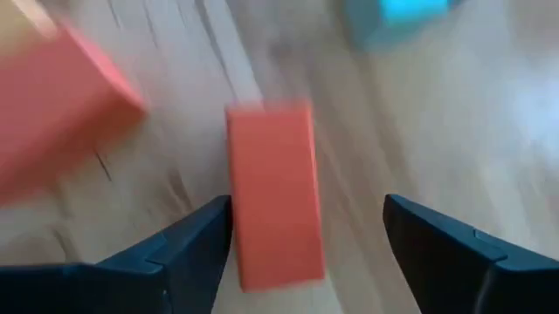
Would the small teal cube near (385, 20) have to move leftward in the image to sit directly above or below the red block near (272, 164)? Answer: yes
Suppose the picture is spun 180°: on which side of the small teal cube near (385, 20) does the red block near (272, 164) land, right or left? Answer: right
